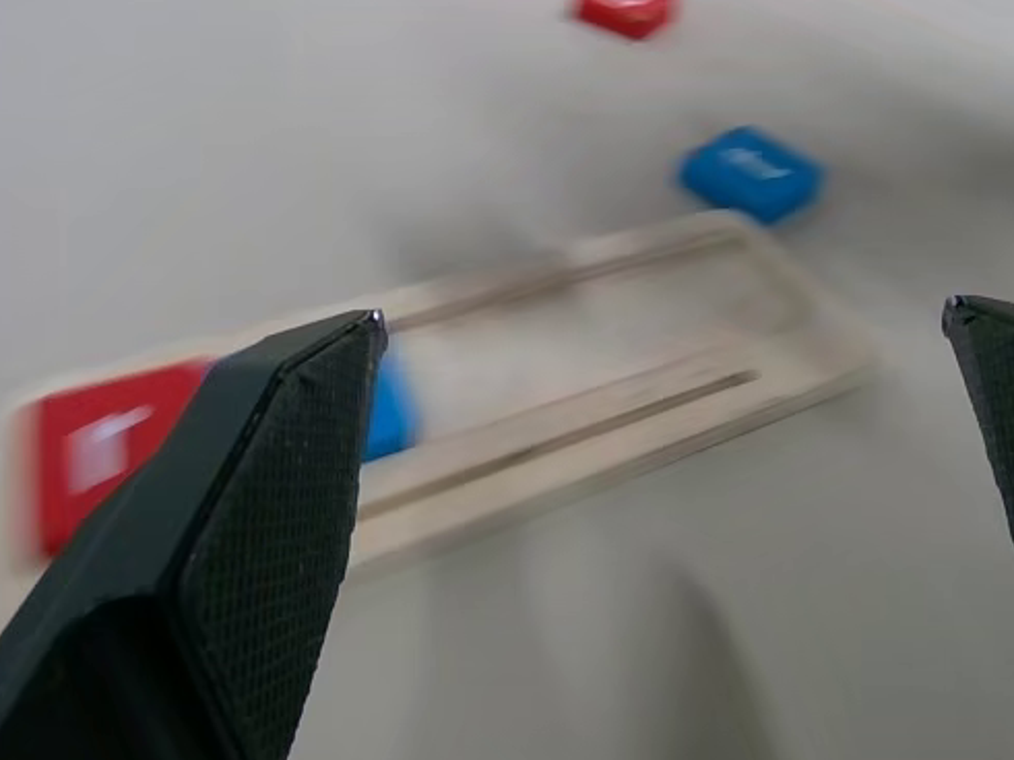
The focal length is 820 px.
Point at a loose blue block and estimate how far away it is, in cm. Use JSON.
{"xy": [752, 174], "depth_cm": 22.3}
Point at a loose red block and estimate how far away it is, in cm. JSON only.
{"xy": [626, 5], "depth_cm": 29.5}
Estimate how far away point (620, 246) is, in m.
0.198
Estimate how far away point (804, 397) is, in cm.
16.9
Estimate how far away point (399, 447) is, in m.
0.146
